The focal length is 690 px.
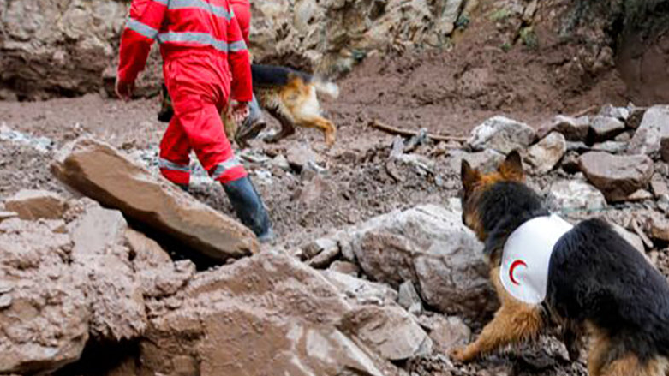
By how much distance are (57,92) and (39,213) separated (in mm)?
6719

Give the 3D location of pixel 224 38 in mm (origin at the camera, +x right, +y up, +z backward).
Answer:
(-743, 1009, -4608)

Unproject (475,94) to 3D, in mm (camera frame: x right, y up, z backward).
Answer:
(2054, 1365, -10135)

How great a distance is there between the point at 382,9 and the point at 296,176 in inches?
205

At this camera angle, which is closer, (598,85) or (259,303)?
(259,303)

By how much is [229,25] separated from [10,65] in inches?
243

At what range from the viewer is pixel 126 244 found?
11.5ft

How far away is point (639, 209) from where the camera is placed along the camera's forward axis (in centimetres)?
458

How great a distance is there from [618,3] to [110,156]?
914 centimetres

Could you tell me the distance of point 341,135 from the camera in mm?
8747

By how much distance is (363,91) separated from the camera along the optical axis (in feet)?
33.9

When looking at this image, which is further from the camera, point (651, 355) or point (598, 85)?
point (598, 85)

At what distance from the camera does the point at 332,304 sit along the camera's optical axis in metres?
2.96

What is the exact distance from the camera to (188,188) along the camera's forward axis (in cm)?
500

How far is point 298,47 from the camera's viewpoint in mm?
10223

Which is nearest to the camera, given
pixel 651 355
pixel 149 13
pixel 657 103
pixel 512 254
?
pixel 651 355

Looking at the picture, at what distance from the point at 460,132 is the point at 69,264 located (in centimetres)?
659

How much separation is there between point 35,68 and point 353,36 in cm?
472

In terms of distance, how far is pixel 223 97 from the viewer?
4.59 metres

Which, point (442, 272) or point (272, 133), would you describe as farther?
point (272, 133)

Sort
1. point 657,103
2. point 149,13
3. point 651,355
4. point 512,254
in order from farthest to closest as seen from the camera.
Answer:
point 657,103 > point 149,13 > point 512,254 > point 651,355

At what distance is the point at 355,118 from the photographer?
944 centimetres

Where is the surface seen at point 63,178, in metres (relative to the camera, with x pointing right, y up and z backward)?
(-1.54, 0.05, -3.85)
